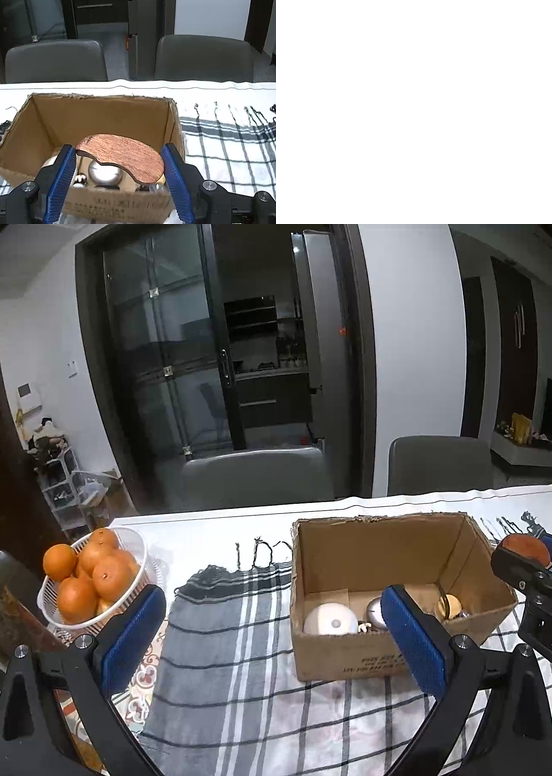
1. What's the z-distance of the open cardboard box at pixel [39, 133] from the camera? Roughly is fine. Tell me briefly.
About 32 cm.
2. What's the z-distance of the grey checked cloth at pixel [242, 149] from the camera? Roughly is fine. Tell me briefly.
About 40 cm.
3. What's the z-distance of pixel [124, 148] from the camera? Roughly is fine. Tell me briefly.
About 11 cm.
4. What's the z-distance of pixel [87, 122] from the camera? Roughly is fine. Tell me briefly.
About 32 cm.
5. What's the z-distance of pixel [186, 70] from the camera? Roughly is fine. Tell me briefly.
About 61 cm.
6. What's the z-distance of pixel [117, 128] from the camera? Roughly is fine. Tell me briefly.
About 33 cm.
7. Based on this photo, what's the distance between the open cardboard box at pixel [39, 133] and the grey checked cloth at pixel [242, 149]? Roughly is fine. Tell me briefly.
Straight line: 42 cm.
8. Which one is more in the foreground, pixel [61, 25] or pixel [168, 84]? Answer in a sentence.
The nearer one is pixel [168, 84].
